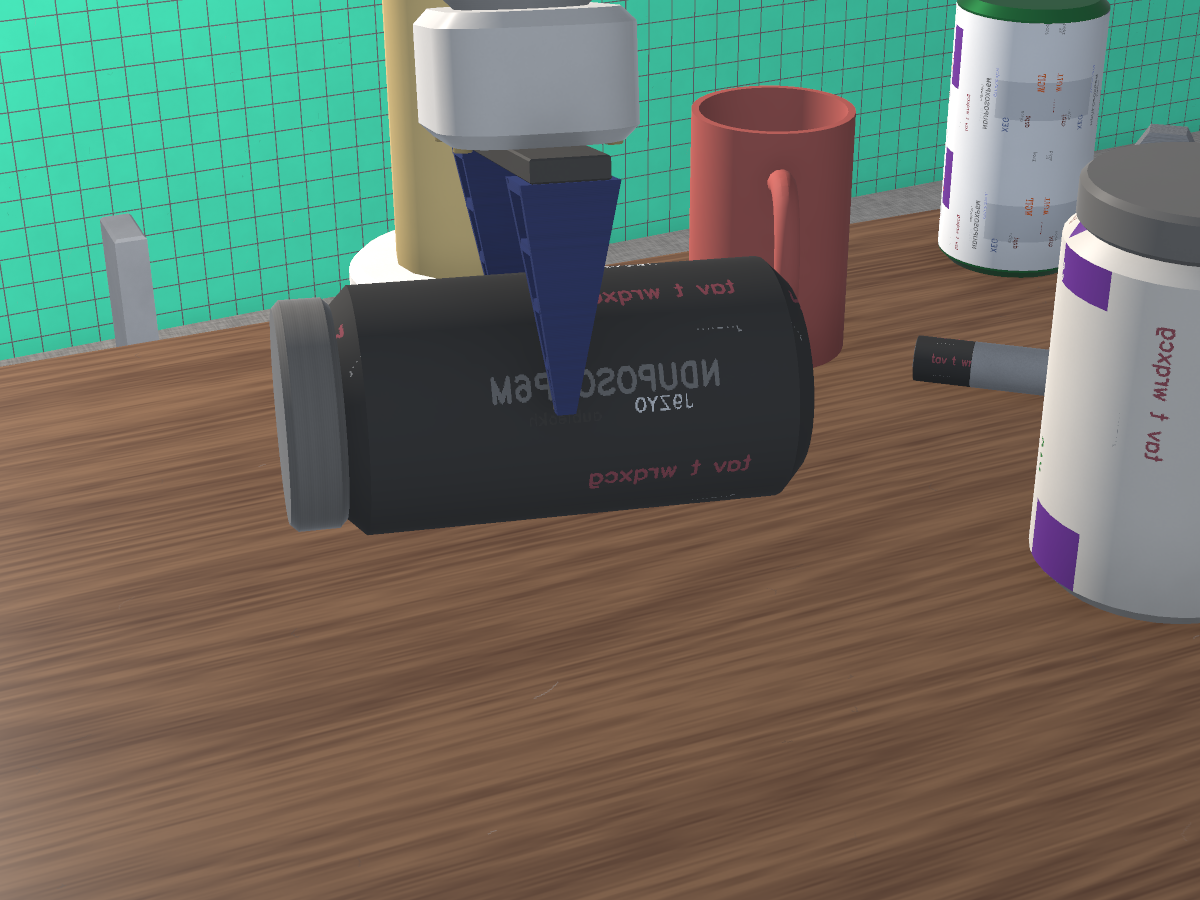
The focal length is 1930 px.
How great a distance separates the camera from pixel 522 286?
506 mm

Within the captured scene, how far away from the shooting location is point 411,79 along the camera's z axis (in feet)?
2.46

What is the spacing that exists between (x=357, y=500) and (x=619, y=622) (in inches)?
5.61

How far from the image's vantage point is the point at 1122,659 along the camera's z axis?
593 mm

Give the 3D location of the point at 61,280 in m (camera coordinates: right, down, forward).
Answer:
(-0.803, -0.253, 2.875)

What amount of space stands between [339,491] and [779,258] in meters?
0.28

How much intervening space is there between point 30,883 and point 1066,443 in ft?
1.09

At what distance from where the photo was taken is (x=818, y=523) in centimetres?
67.0

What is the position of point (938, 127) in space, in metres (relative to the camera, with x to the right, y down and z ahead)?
(0.621, -0.591, 3.534)

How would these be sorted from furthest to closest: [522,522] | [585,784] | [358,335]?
[522,522]
[585,784]
[358,335]

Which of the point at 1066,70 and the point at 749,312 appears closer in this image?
the point at 749,312

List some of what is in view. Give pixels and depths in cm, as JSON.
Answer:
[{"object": "battery", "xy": [980, 365], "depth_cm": 75.7}, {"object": "mug", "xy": [778, 193], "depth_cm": 72.4}]

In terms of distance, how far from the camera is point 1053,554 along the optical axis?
24.47 inches

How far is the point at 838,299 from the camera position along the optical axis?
0.78 metres

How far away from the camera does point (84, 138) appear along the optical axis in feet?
9.20

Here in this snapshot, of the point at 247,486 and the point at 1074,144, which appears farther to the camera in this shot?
the point at 1074,144

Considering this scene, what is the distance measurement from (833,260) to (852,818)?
0.30 meters

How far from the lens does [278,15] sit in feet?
9.40
